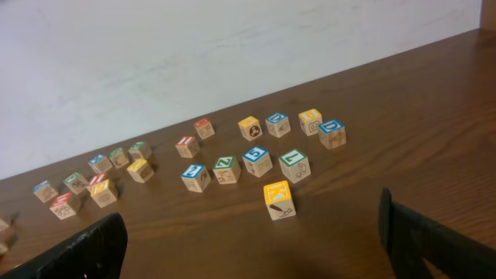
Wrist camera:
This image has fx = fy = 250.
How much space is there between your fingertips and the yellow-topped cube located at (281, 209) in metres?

0.207

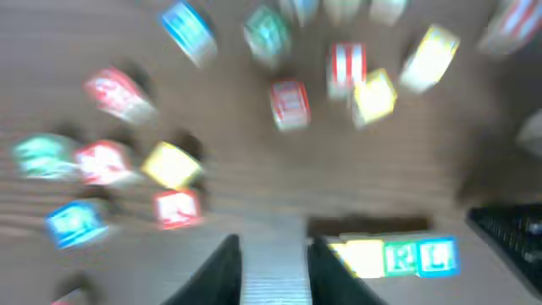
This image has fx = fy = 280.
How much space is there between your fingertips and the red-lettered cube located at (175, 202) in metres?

0.157

